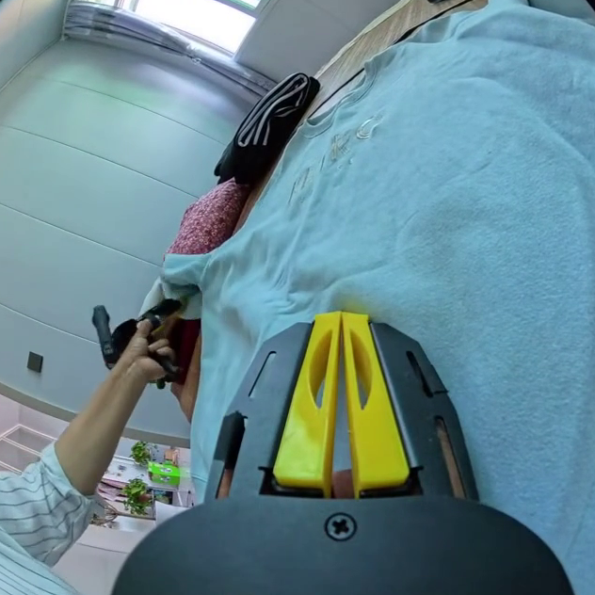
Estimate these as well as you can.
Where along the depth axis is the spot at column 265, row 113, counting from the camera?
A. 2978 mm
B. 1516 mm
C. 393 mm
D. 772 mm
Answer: D.
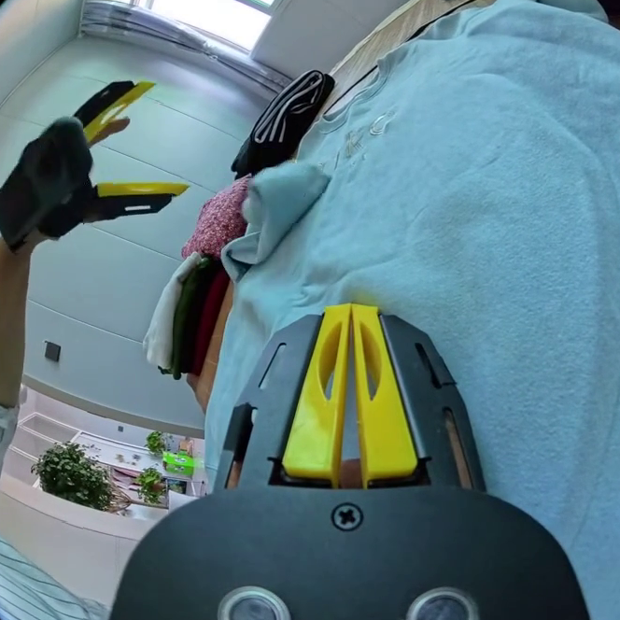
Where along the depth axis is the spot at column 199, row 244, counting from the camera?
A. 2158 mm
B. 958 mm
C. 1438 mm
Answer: B.
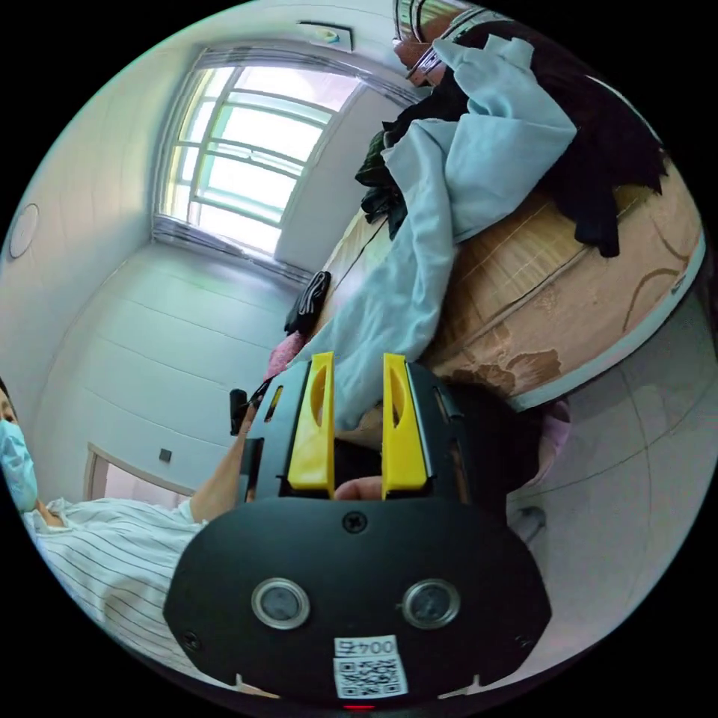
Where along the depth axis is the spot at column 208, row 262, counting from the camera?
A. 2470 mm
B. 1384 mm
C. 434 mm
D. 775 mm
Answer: A.
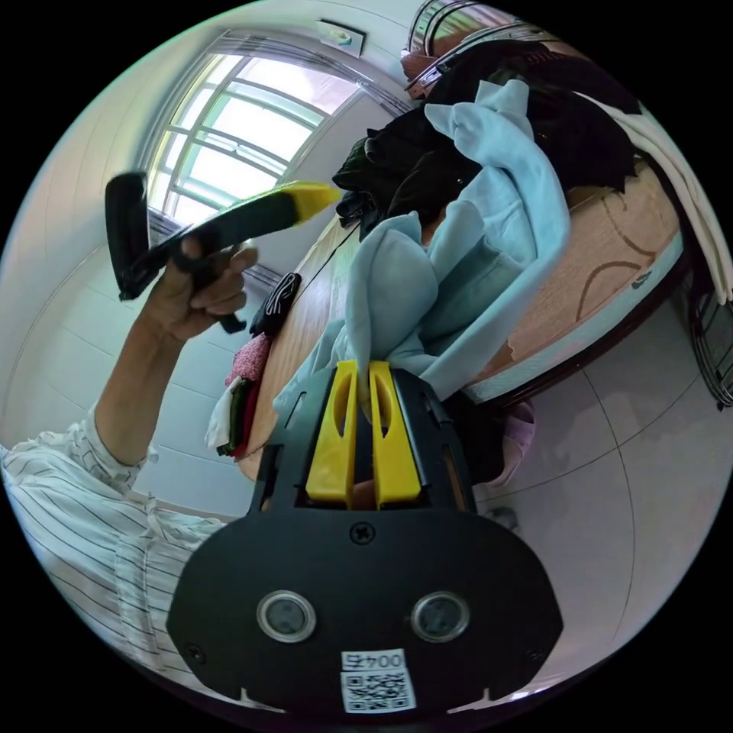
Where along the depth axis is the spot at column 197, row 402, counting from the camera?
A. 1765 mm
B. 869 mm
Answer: A.
